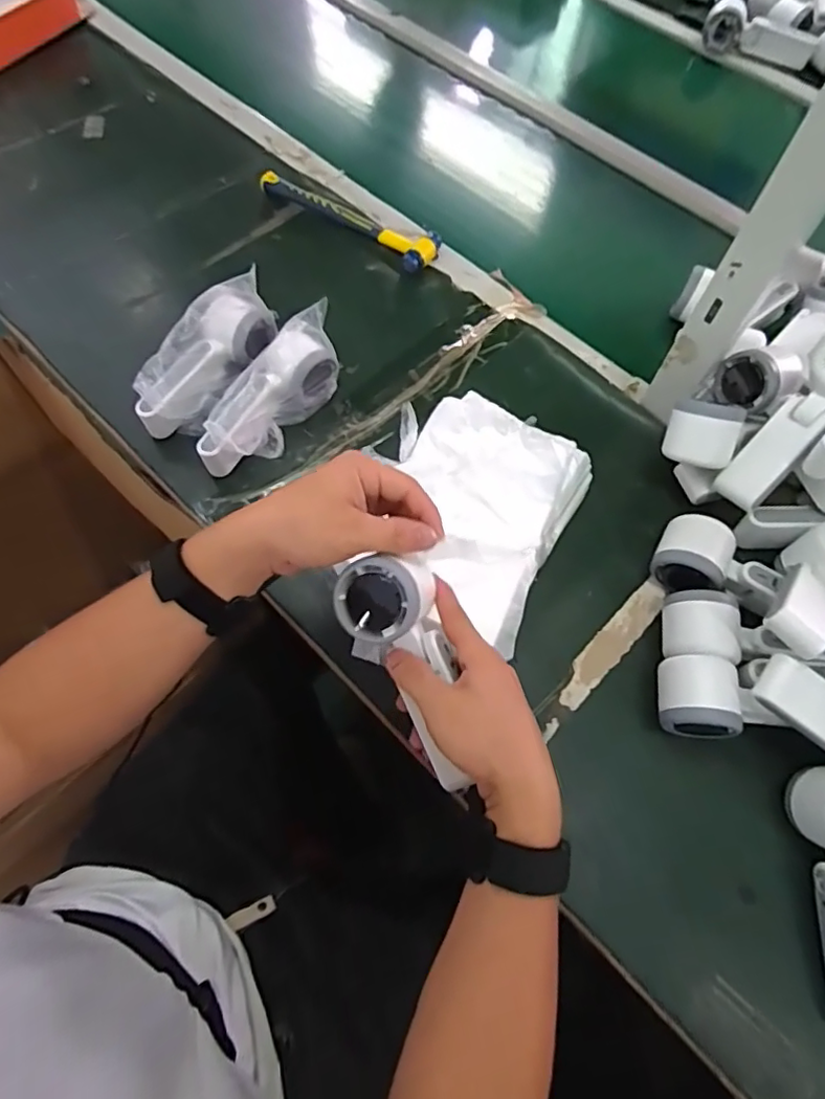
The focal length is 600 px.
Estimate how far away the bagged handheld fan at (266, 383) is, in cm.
58.4
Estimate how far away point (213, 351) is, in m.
0.56
